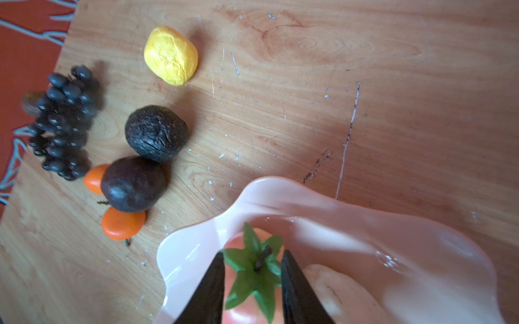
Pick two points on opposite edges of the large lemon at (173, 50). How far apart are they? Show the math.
Real span ≈ 5.1 cm
Edge pixels: (157, 74), (184, 36)
Span in pixels = √((184 − 157)² + (74 − 36)²) = 47 px
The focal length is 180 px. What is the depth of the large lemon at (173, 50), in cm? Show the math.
Depth = focal length × real span ÷ span in pixels = 180 × 5.1 ÷ 47 = 19.5 cm
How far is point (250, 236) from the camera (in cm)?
11.4
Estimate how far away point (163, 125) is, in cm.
18.3
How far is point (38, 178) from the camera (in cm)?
33.9
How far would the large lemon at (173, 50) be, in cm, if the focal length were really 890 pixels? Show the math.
Depth = focal length × real span ÷ span in pixels = 890 × 5.1 ÷ 47 = 96.6 cm
